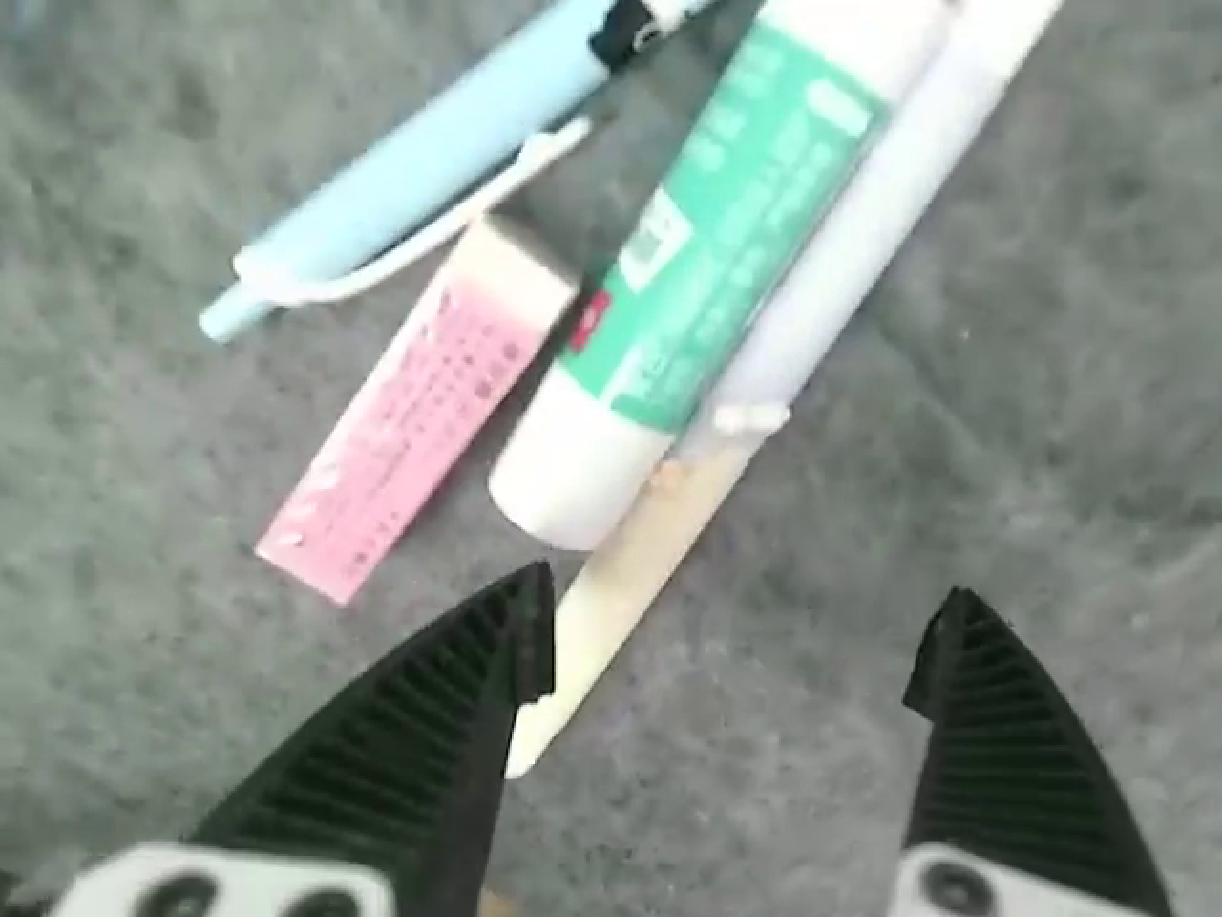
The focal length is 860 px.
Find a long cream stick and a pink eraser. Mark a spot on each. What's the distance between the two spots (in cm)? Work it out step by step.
Long cream stick: pixel (898, 172), depth ≈ 11.1 cm
Pink eraser: pixel (411, 430), depth ≈ 12.1 cm
Offset across the image ≈ 7.3 cm
Depth offset = 12.1 − 11.1 = 1.0 cm
Distance = √(offset across the image² + depth offset²) = √(7.3² + 1.0²) = 7.4 cm
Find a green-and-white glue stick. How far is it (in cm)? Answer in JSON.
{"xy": [697, 268], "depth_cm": 11.0}
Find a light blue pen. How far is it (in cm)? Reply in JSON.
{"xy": [422, 182], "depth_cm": 11.8}
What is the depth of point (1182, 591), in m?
0.15
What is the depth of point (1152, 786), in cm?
16.2
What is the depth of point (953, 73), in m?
0.11
